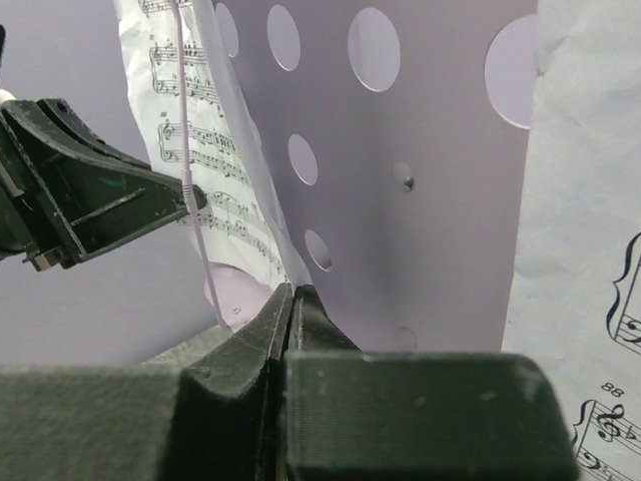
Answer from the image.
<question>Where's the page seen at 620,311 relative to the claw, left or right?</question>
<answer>right</answer>
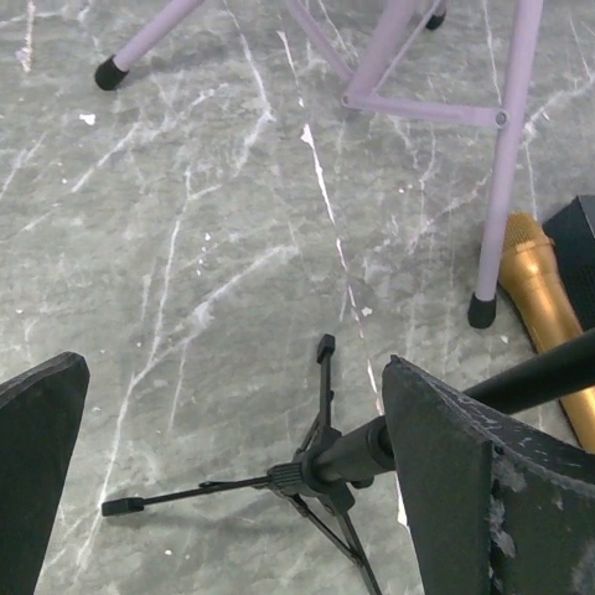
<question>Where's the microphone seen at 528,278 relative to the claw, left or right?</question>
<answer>right</answer>
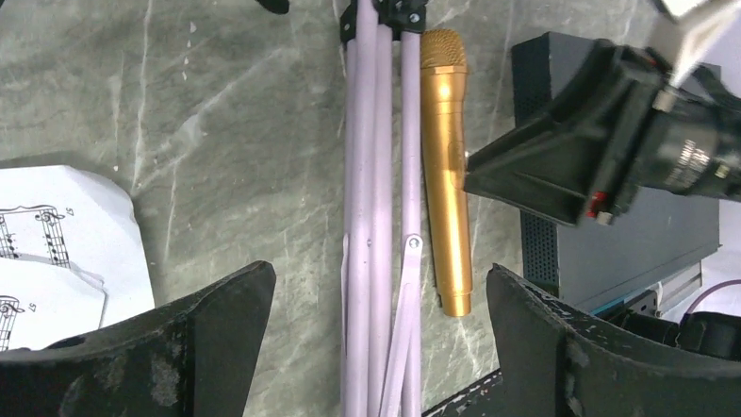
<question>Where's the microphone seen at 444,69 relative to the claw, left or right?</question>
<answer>right</answer>
